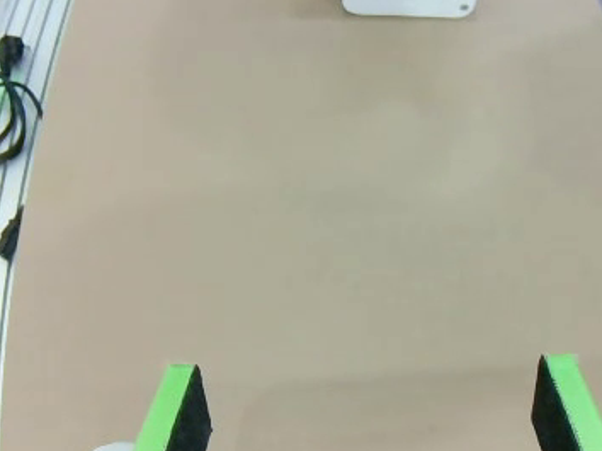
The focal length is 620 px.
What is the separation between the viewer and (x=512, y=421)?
43.6cm

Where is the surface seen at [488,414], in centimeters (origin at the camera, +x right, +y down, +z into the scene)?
(13.9, 14.4, 43.9)

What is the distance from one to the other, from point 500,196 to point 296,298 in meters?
0.197

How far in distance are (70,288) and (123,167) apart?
4.66 inches

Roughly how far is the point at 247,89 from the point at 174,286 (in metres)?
0.201

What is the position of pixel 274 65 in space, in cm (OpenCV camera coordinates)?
(-2.7, -15.3, 58.5)

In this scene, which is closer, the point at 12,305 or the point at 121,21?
the point at 12,305

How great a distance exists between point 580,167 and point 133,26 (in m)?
0.469

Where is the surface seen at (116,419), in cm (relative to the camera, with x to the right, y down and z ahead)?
(-14.2, 14.8, 44.6)

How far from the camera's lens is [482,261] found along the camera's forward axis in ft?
1.619

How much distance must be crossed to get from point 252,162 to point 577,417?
45.2 cm

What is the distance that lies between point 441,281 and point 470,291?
0.082 ft

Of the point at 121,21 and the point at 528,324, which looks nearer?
the point at 528,324

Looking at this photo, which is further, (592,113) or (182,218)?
(592,113)

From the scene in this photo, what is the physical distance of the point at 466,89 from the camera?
56.9 centimetres

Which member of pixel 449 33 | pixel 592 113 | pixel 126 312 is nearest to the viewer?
pixel 126 312

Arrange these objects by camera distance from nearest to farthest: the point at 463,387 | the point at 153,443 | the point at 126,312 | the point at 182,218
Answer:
the point at 153,443 → the point at 463,387 → the point at 126,312 → the point at 182,218

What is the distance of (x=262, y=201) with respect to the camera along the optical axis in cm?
52.2

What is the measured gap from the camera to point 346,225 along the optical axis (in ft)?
1.676

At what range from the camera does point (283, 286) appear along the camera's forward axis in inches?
19.25

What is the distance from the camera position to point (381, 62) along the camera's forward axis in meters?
0.584

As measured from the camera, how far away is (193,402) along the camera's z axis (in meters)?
0.132

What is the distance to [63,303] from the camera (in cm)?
48.6
